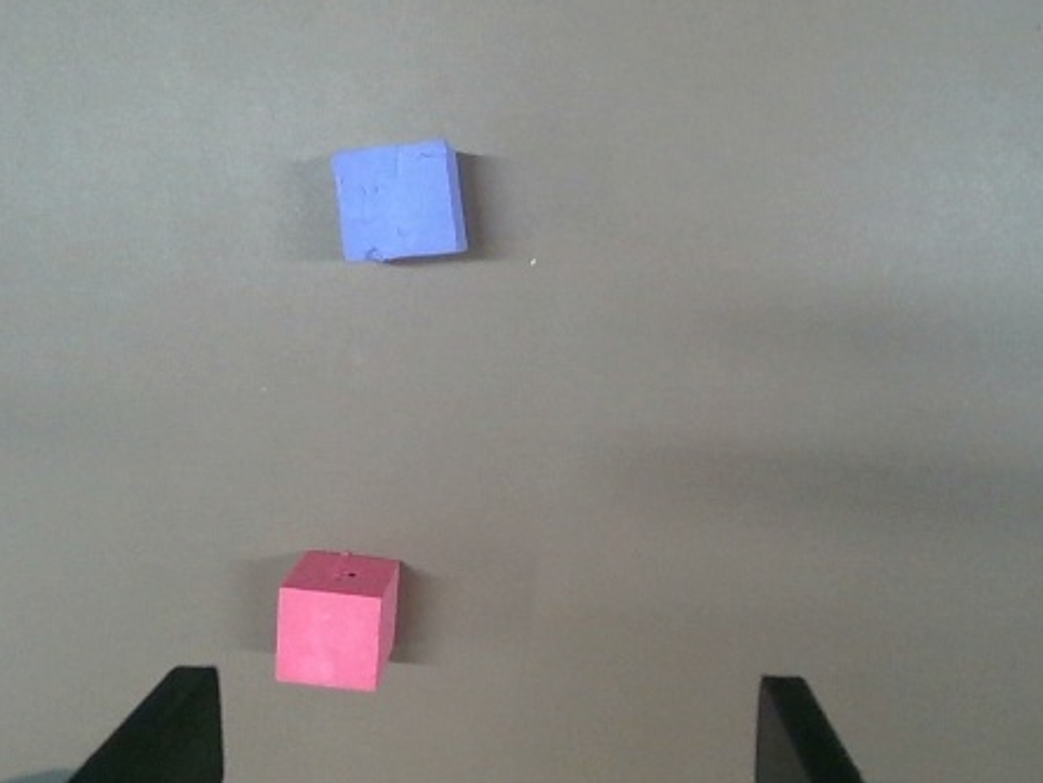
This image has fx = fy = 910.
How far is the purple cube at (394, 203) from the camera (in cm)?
49.2
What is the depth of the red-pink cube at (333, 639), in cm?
54.3
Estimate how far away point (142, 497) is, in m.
0.578
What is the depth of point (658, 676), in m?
0.593
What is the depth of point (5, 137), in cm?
54.1
